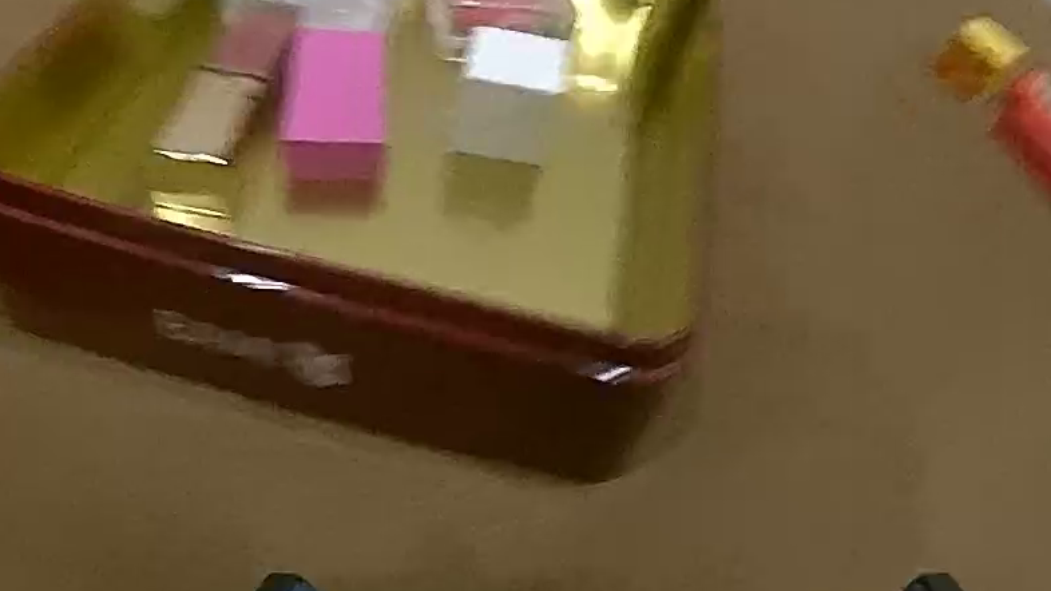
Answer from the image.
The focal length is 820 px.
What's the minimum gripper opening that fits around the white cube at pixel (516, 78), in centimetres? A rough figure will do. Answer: 3 cm wide.
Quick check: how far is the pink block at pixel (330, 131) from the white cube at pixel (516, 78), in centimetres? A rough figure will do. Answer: roughly 6 cm
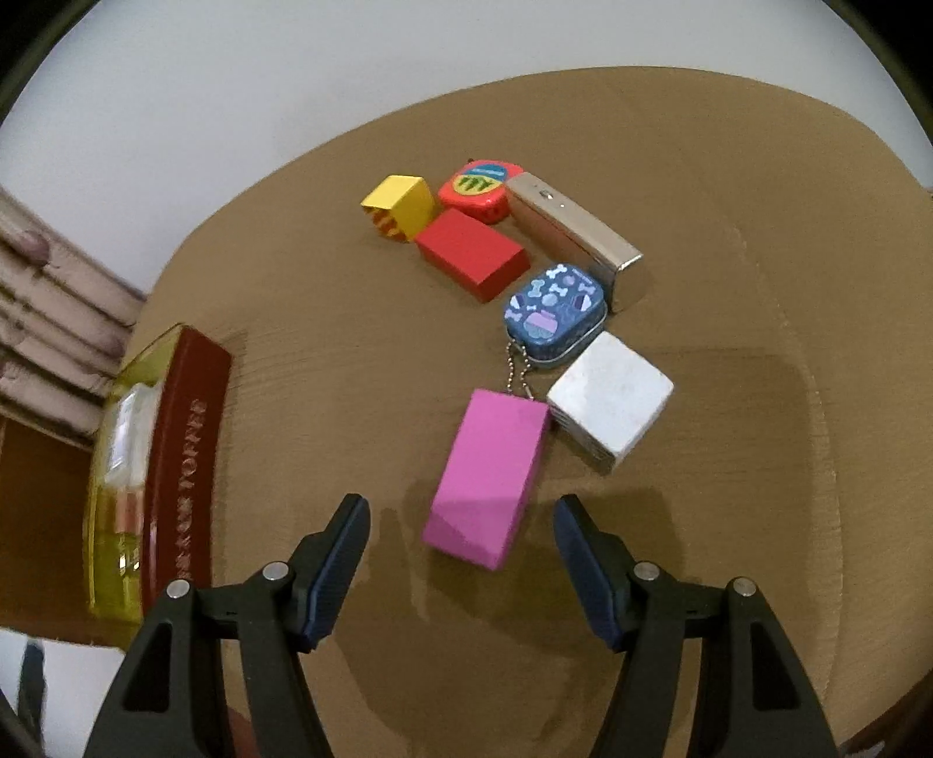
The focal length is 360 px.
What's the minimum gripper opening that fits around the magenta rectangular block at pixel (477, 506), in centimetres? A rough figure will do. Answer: 3 cm wide.
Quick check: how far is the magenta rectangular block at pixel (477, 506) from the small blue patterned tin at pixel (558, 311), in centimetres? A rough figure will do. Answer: roughly 8 cm
